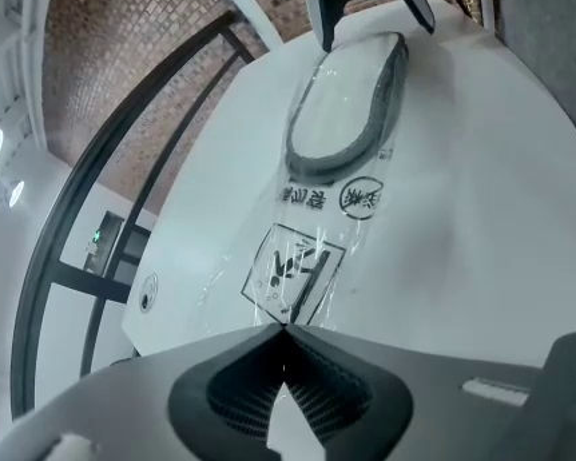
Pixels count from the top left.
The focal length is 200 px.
**Question:** Check if point x=190, y=92 is closer to camera than point x=437, y=223.
**Answer:** no

**Question:** Using depth, how far is point x=211, y=58 from point x=412, y=259, in centimetres?
**Answer:** 175.5 centimeters

**Question:** Is point x=412, y=259 at a shallower depth than point x=336, y=210?
**Answer:** yes

**Question:** For this image, determine the depth of point x=393, y=91. I need it in centimetres.
**Answer:** Roughly 18.2 centimeters from the viewpoint.

**Question:** What's the extra depth of point x=211, y=58 beyond point x=225, y=324, in centimetres?
**Answer:** Point x=211, y=58 sits 95.9 centimeters further back.

**Question:** how far point x=225, y=324 from point x=393, y=91
I need it in centimetres.
**Answer:** It comes to 30.1 centimeters.

**Question:** Point x=190, y=92 to point x=437, y=223, how far, in centimetres?
**Answer:** Approximately 203.7 centimeters.

